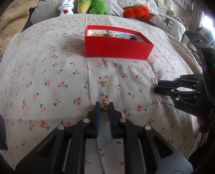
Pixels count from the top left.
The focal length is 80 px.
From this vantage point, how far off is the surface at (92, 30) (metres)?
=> 0.202 metres
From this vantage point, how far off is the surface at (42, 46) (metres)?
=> 0.196 metres
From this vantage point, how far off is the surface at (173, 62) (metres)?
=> 0.243 metres
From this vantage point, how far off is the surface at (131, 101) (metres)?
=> 0.131 metres
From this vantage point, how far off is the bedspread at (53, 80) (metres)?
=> 0.132 metres
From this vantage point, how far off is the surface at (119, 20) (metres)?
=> 0.367 metres
